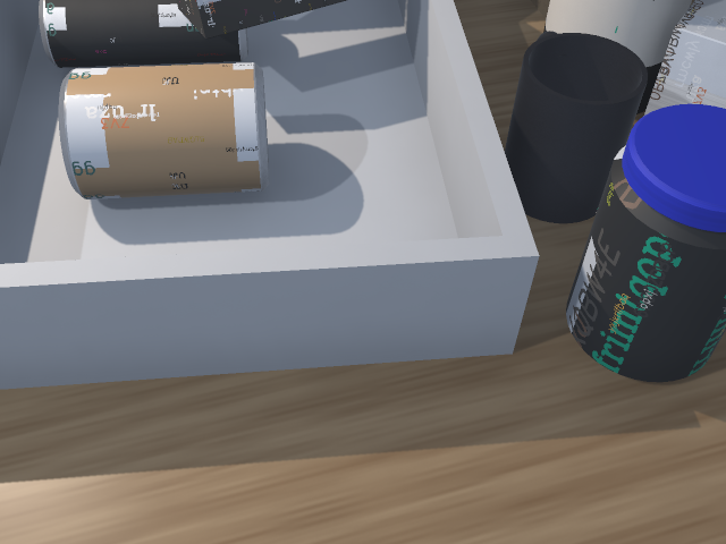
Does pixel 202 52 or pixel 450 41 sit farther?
pixel 202 52

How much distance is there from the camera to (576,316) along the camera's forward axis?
433 millimetres

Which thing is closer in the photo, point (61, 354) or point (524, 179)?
point (61, 354)

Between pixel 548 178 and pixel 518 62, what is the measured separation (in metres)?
0.167

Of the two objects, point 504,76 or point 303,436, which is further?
point 504,76

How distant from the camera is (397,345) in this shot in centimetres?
42.3

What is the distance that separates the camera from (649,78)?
1.833ft

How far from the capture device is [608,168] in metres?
0.482

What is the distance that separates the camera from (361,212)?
50.3 centimetres

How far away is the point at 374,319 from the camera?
1.331ft

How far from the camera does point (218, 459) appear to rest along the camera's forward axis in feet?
1.291

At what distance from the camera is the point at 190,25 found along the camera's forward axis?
1.838ft

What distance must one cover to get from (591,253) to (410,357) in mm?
104

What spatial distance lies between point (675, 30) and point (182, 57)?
321mm

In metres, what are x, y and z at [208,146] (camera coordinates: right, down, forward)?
(-0.084, -0.068, 0.459)

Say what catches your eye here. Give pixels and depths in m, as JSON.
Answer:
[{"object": "mug", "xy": [567, 130], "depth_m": 0.456}, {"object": "can", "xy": [129, 34], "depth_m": 0.558}]

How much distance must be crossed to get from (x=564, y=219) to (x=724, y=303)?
13.7 cm

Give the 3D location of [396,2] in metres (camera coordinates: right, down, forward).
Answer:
(0.026, -0.211, 0.662)
